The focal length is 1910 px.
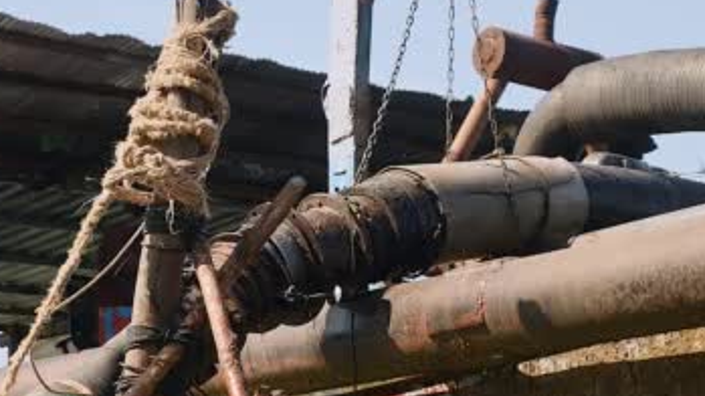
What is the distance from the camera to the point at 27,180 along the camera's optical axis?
12700 millimetres

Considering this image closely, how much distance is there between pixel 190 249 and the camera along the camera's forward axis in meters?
4.86

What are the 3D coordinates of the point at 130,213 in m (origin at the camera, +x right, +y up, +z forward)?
(-1.59, -0.11, 13.63)

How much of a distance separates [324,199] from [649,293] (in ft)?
4.29

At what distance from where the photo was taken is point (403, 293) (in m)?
5.70

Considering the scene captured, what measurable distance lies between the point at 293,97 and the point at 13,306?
602 cm

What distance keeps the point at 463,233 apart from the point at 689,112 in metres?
2.31

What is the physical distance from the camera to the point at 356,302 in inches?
228

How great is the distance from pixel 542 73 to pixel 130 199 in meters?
4.65

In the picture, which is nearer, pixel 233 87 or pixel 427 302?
pixel 427 302

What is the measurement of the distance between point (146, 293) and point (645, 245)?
1312mm

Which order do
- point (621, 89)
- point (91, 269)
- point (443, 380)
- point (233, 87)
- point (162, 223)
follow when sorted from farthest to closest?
1. point (91, 269)
2. point (233, 87)
3. point (621, 89)
4. point (443, 380)
5. point (162, 223)

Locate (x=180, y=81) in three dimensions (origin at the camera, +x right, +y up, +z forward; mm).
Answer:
(-438, 296, 4855)

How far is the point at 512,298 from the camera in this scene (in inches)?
209

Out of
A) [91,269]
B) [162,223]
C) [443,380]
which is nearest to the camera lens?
[162,223]

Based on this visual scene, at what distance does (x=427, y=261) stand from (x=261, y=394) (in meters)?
1.50

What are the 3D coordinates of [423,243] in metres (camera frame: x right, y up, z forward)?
(0.22, -0.14, 5.95)

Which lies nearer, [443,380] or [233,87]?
[443,380]

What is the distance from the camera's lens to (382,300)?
5.71 m

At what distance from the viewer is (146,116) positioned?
15.9ft

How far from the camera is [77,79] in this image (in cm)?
1132

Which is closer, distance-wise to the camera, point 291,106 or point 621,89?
point 621,89

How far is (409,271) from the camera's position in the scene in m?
6.01
